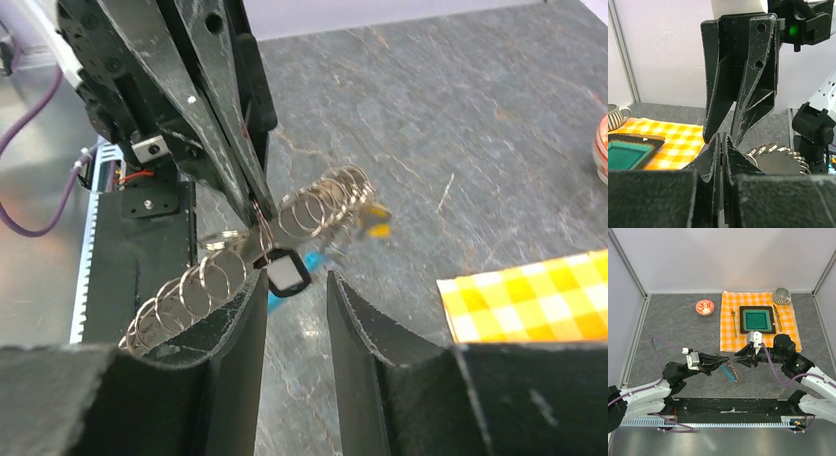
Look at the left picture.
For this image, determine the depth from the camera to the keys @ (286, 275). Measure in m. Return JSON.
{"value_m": 0.15}
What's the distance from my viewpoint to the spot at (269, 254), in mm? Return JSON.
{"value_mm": 150}
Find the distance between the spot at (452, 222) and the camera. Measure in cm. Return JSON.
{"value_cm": 44}
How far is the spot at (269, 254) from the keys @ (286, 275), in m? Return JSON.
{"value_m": 0.01}
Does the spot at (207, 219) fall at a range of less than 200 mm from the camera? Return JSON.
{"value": false}
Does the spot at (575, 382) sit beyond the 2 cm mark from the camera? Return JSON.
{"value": true}
